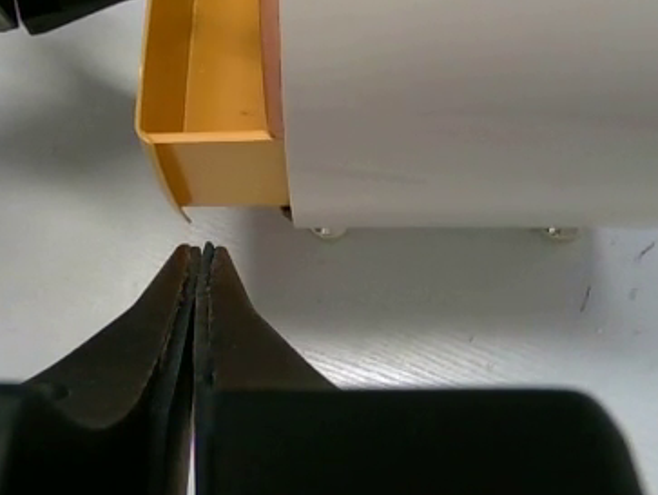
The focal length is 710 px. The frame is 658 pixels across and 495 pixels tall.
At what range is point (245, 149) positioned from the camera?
0.838 ft

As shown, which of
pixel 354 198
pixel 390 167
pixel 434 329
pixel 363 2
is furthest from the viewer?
pixel 434 329

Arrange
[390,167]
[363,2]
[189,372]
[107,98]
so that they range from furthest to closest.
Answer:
1. [107,98]
2. [390,167]
3. [363,2]
4. [189,372]

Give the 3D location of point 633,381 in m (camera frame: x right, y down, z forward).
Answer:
(0.152, 0.067, 0.389)

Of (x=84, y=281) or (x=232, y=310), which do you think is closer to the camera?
(x=232, y=310)

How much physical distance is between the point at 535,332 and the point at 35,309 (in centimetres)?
28.2

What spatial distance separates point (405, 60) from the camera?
0.224 metres

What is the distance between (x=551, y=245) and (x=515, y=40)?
213 millimetres

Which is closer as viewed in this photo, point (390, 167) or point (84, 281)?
point (390, 167)

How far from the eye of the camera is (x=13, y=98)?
1.499ft

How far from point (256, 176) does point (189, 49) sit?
9.4 centimetres

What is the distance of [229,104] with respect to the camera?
1.056 feet

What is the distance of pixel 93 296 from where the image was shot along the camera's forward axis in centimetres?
40.8

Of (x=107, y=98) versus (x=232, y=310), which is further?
(x=107, y=98)

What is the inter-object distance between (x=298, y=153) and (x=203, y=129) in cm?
7.9

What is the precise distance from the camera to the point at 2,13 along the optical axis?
1.023ft

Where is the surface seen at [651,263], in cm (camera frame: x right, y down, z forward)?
(17.2, 0.8, 41.0)

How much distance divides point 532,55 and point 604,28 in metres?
0.021

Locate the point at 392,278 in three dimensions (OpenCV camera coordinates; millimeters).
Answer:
(34, 16, 409)

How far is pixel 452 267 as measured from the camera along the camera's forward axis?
41.1cm

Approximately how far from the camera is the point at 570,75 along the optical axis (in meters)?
0.228

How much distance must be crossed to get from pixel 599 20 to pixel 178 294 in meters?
0.165

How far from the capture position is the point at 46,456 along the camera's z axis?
40 millimetres
